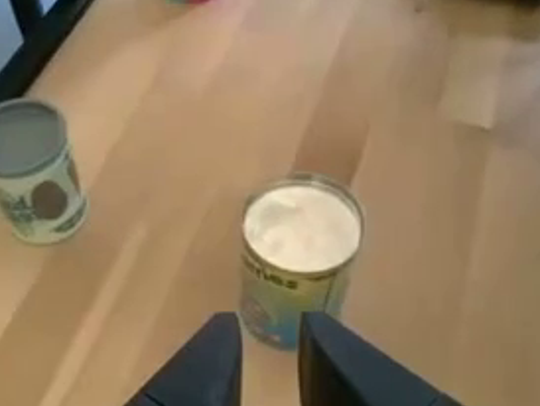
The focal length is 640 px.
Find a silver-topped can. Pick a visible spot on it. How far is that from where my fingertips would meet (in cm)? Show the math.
Where the fingertips would meet: pixel (265, 343), depth: about 11.0 cm
Silver-topped can: pixel (18, 142), depth: about 42.1 cm
Forward = object depth - fingertip depth = 42.1 - 11.0 = 31.1 cm
Right of the fingertips: about -13.4 cm
Down from the fingertips: about -7.8 cm
Straight-line distance = sqrt(forward^2 + right^2 + down^2) = sqrt(31.1^2 + (-13.4)^2 + (-7.8)^2) = 34.8 cm
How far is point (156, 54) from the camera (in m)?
0.582
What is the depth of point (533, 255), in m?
0.445
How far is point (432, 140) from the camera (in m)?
0.509
